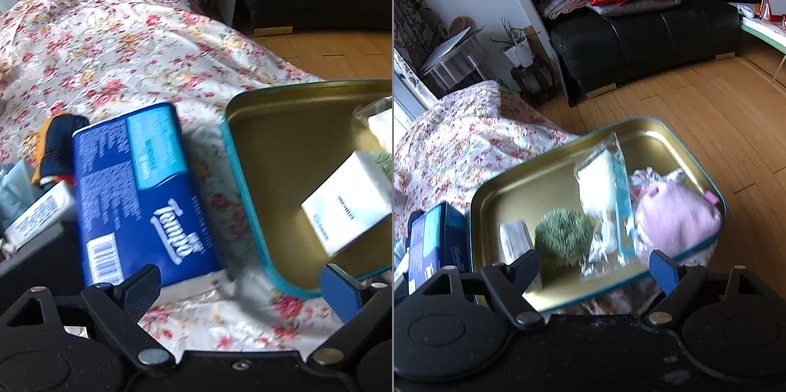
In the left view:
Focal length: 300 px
> From the camera's point of view, is the point at 149,190 or the point at 252,83 farther away?
the point at 252,83
> From the camera's point of view, is the point at 126,115 or the point at 248,309 farther away?
the point at 126,115
> How much distance separates the camera from the blue Tempo tissue pack near 144,195?
212 millimetres
> From where this photo was taken, how far away is the small white box near 41,216?
233 millimetres
> Estimate how far from the lens the point at 59,204 is.
235 millimetres
> In this picture, how far from the camera is the point at 308,277?
226 millimetres
> depth of the point at 284,220
253 millimetres
> Taking depth into account, what's the distance between the point at 308,277 and the blue Tempo tissue pack near 144,195?
146 millimetres
